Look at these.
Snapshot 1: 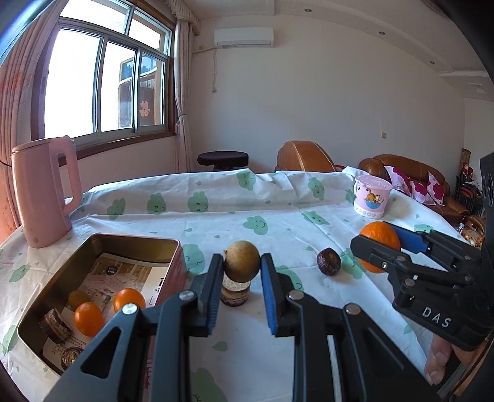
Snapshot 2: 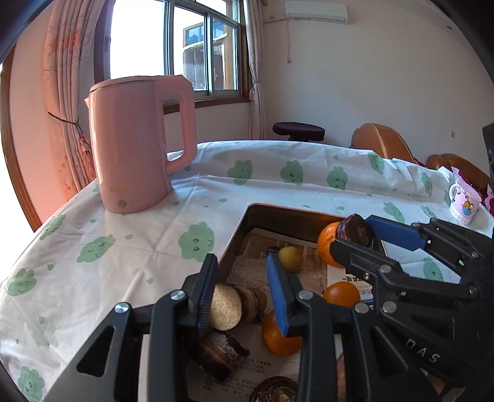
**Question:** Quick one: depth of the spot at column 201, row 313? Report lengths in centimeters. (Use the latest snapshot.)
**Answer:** 7.1 cm

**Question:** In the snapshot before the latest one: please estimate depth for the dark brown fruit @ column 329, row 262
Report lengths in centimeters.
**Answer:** 22.0 cm

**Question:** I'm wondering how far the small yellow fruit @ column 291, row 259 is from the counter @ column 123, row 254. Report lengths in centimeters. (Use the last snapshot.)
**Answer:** 19.7 cm

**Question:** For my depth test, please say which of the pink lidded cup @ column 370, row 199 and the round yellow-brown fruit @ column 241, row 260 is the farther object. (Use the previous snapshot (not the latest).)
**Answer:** the pink lidded cup

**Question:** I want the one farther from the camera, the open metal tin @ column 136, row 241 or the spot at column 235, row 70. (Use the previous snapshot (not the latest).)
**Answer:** the spot at column 235, row 70

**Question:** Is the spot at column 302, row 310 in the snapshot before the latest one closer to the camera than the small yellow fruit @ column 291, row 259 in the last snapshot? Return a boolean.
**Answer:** true

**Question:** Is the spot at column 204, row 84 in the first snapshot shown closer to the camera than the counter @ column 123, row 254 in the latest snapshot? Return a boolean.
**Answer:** false

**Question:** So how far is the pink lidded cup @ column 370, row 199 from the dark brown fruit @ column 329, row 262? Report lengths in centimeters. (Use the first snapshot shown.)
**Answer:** 25.3 cm

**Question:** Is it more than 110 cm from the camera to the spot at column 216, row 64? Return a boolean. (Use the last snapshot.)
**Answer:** true

